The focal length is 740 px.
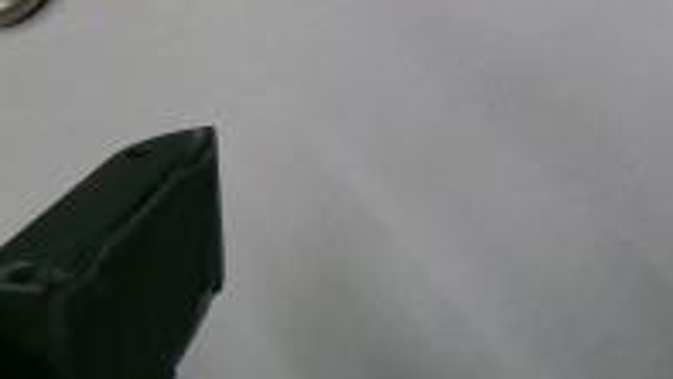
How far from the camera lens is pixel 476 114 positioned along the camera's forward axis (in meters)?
0.142

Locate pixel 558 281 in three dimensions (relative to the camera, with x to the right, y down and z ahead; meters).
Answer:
(0.038, 0.016, 0.123)

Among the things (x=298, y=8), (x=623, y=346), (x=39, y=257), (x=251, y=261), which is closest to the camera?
(x=39, y=257)

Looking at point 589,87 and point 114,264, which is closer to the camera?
point 114,264

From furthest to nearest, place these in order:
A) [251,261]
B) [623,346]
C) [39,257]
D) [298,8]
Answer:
[298,8] > [251,261] > [623,346] > [39,257]

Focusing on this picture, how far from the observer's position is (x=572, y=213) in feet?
0.420

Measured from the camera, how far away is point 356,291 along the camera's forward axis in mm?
130

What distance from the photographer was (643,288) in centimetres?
11.9

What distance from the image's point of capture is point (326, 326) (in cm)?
12.8

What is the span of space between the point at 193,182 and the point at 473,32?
0.086m

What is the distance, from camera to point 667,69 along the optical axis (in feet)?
0.453

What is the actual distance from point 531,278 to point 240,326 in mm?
50

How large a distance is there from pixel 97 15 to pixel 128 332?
12.2 cm

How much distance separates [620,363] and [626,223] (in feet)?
0.080

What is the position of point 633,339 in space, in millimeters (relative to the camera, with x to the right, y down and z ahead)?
(48, 24, 116)

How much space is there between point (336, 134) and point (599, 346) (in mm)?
63

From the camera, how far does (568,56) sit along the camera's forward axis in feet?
0.473

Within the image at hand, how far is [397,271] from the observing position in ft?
0.427

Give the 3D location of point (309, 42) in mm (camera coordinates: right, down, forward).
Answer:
(-5, -32, 160)

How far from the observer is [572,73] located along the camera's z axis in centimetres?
14.2

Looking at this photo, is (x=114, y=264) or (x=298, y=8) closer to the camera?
(x=114, y=264)

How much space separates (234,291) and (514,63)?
0.228ft
